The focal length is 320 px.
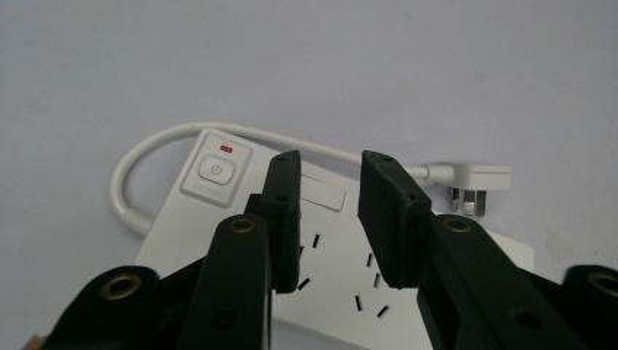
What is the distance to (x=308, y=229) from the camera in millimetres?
174

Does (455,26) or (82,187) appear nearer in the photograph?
(82,187)

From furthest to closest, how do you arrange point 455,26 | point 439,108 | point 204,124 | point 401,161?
point 455,26
point 439,108
point 401,161
point 204,124

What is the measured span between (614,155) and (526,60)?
10.6 centimetres

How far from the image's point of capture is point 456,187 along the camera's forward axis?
201mm

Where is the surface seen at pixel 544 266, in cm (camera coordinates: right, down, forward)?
(16.1, 6.2, 21.4)

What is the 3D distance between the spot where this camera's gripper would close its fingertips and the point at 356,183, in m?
0.08

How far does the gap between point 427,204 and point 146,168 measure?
0.17 m

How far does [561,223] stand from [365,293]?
168 mm

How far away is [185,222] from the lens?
165 millimetres

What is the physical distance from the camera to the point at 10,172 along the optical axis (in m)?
0.18

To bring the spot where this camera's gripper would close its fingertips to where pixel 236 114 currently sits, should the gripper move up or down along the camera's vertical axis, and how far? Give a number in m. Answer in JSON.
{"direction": "up", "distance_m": 0.044}

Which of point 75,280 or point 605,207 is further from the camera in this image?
point 605,207

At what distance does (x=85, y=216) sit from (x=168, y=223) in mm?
58

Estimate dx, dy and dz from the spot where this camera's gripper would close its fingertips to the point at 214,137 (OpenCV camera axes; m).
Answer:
(-0.064, -0.024, 0.070)

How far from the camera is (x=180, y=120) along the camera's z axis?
21.0 cm

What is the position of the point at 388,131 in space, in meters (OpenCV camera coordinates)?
(0.059, -0.032, 0.234)

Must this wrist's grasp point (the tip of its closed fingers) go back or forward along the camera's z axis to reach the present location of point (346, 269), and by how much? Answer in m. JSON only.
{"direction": "forward", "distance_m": 0.059}

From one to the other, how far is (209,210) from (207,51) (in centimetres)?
12.9

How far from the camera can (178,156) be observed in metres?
0.20

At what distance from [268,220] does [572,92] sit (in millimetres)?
324

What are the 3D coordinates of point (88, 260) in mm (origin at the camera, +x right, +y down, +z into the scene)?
(-122, 47, 173)

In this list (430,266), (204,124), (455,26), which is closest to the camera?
(430,266)

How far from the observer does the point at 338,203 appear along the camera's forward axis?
180 mm

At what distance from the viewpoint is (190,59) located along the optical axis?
0.748 ft

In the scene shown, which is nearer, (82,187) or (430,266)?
(430,266)

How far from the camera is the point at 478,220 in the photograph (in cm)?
21.8
